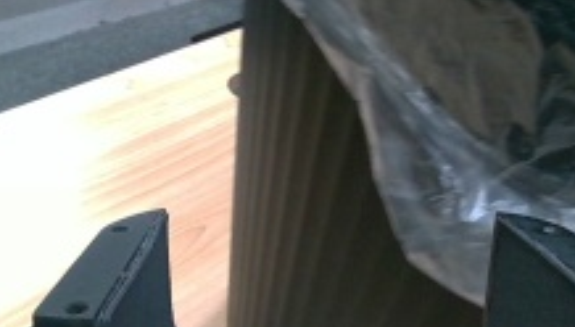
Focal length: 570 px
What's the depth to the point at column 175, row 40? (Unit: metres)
Depth: 1.811 metres.
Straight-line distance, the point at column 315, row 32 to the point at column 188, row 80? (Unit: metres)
Close to 0.402 metres.
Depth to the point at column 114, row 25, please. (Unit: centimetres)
The point at column 114, row 25 sits about 182.8 centimetres away.
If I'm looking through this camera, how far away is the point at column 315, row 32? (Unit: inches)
It's about 5.0 inches away.
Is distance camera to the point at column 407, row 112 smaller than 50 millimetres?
no
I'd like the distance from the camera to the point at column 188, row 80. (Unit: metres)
Depth: 0.515 metres.
